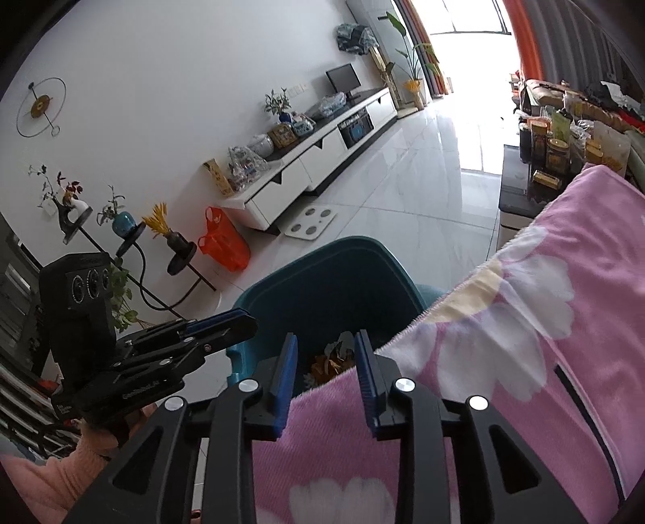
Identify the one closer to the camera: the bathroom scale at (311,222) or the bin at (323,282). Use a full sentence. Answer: Weighing the bathroom scale at (311,222) against the bin at (323,282) for camera distance, the nearer is the bin.
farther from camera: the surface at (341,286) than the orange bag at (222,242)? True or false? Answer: false
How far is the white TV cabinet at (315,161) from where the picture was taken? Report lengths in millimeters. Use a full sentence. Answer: Along the camera's viewing axis, the white TV cabinet at (315,161) is 1631 millimeters out.
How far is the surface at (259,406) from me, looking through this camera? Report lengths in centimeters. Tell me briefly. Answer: The surface at (259,406) is at a depth of 7.4 centimeters.
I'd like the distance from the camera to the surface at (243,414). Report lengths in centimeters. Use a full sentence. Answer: The range from the camera to the surface at (243,414) is 6.6 centimeters.
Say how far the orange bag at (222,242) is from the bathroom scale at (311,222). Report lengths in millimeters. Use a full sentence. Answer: distance from the orange bag at (222,242) to the bathroom scale at (311,222) is roughly 575 millimeters
